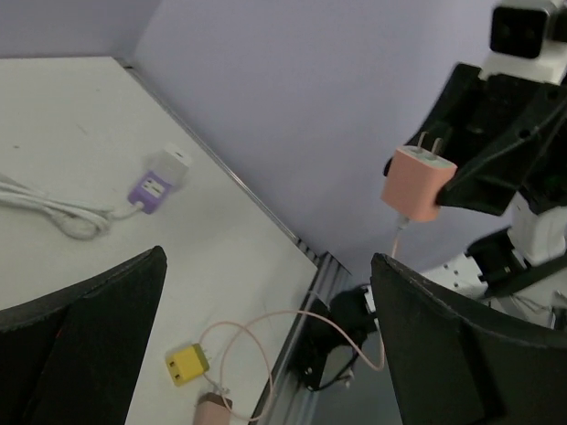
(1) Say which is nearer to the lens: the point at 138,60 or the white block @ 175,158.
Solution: white block @ 175,158
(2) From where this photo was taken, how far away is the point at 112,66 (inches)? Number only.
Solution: 32
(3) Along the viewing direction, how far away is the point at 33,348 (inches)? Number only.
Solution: 3
